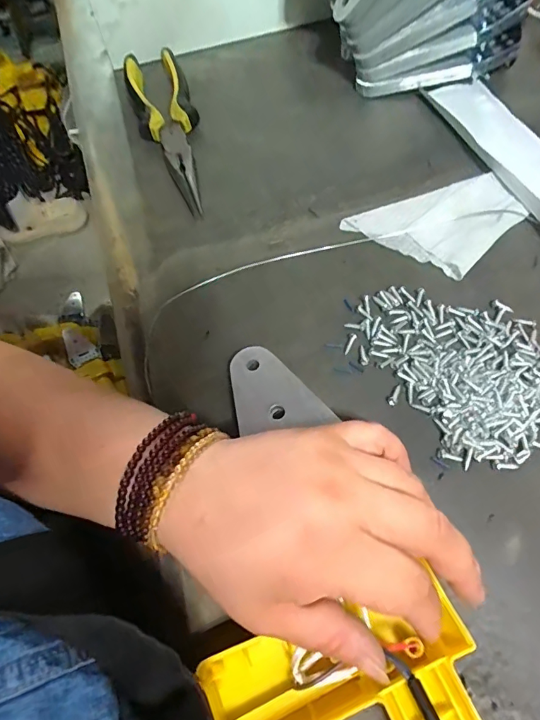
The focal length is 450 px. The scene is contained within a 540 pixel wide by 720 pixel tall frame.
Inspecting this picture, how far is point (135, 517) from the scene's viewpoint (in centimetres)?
19.7

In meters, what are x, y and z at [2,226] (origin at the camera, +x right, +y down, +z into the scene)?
(-0.733, -0.366, 1.234)

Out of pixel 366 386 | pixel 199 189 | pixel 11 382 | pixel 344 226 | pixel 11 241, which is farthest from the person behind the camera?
pixel 11 241

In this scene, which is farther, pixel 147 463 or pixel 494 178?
pixel 494 178

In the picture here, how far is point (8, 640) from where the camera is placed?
0.160 meters

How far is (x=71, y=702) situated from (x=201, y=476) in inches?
3.57

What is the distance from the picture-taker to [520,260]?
12.34 inches

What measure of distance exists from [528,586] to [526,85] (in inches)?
16.73

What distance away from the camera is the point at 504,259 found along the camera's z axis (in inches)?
12.39

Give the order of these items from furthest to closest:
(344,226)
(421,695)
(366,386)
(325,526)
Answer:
(344,226)
(366,386)
(421,695)
(325,526)

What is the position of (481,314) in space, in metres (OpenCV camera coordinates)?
(0.140, -0.030, 0.297)

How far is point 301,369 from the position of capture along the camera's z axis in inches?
11.46

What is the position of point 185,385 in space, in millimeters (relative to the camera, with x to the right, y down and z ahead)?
(-54, 17, 291)

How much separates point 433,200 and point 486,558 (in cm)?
25.0

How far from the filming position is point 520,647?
217mm

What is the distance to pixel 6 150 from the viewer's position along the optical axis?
3.510 ft

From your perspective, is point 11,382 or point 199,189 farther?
point 199,189

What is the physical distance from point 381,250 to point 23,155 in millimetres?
1175

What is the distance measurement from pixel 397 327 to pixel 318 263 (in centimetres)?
7.7

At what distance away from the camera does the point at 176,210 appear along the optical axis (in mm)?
350

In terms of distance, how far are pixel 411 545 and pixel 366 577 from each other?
0.024 metres

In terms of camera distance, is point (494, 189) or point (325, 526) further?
point (494, 189)

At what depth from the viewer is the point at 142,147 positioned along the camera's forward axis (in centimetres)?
41.0
